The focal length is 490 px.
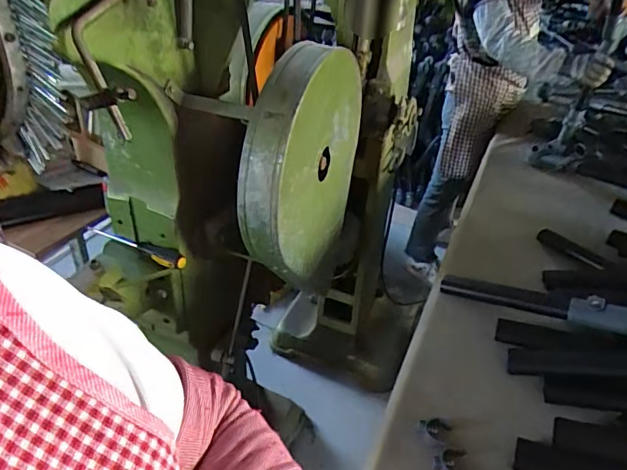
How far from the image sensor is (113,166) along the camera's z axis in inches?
34.70

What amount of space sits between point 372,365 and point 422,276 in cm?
65.5

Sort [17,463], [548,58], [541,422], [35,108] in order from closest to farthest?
[17,463], [35,108], [541,422], [548,58]

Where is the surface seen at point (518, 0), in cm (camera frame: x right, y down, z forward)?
(66.4, -76.1, 159.1)

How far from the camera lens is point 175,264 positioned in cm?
90.8

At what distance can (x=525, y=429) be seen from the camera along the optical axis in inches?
29.42

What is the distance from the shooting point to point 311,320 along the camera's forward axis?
69.90 inches

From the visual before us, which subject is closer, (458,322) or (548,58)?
(458,322)

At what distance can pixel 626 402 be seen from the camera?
760 mm

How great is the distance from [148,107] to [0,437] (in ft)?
2.22

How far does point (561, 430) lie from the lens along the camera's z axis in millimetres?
742

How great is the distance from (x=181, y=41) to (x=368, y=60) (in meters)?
0.53

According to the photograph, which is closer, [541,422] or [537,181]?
[541,422]

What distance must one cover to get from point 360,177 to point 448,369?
63.6 cm

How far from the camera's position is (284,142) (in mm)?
742

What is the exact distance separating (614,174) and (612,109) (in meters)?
0.65

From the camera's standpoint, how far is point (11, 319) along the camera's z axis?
0.19m

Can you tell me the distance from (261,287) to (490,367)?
0.59 m

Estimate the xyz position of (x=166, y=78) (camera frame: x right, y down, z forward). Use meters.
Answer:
(-0.232, -0.246, 0.773)

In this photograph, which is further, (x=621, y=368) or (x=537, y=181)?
(x=537, y=181)

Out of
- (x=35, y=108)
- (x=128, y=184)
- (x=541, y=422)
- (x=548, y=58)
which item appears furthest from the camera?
(x=548, y=58)

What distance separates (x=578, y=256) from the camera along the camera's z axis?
1096mm

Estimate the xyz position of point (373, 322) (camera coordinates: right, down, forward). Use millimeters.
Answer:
(225, 328, 1838)
